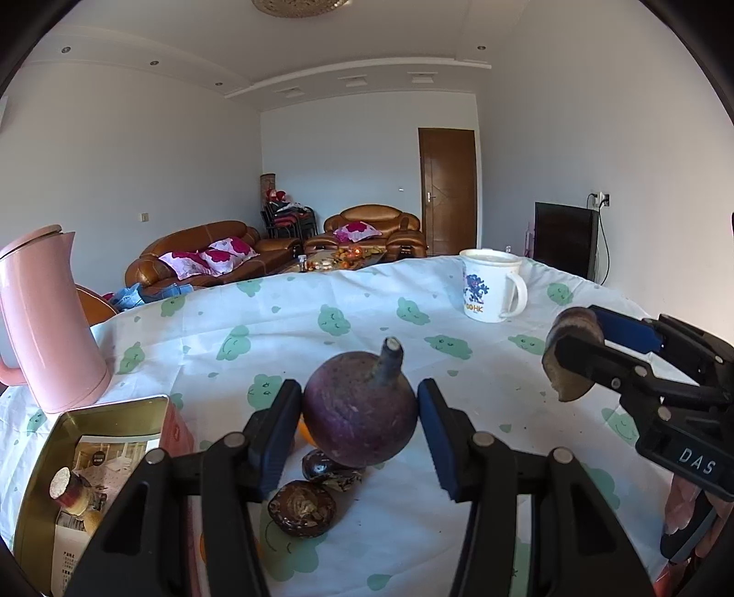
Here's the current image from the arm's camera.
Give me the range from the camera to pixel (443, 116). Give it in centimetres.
335.3 centimetres
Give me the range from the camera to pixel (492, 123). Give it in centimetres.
278.3 centimetres
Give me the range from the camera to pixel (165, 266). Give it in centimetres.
198.4 centimetres
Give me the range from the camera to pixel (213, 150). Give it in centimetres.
286.7 centimetres
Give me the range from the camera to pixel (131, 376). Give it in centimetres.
27.6 centimetres
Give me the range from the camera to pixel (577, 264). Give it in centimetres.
117.3 centimetres
